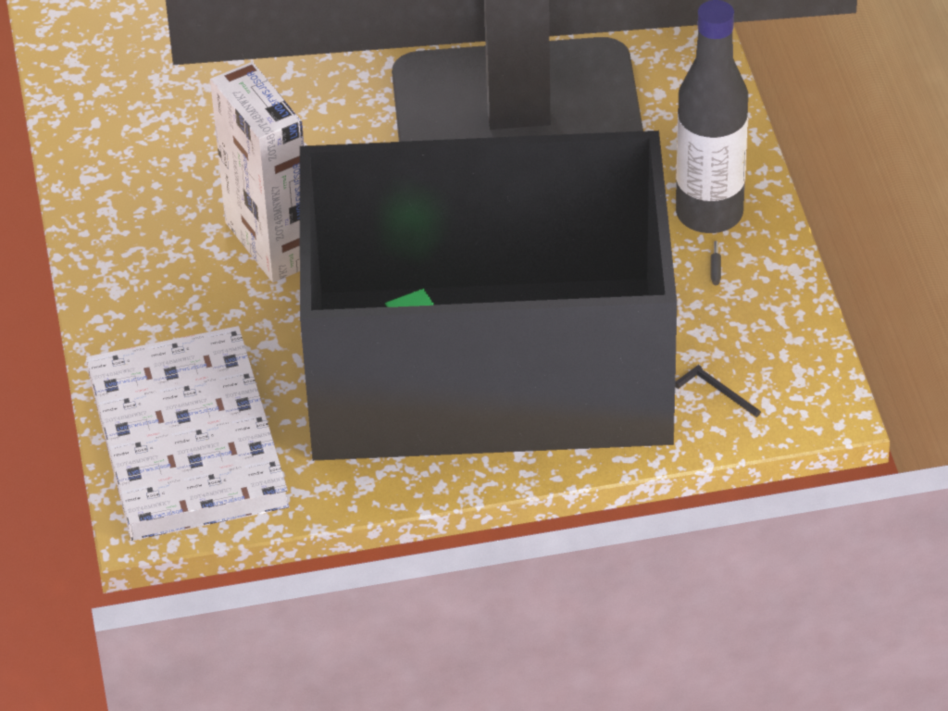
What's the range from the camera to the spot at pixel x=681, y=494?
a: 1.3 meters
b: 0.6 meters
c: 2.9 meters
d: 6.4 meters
c
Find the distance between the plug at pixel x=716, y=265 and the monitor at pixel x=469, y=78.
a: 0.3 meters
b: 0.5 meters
a
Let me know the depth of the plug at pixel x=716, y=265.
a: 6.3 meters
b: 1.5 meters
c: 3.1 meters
c
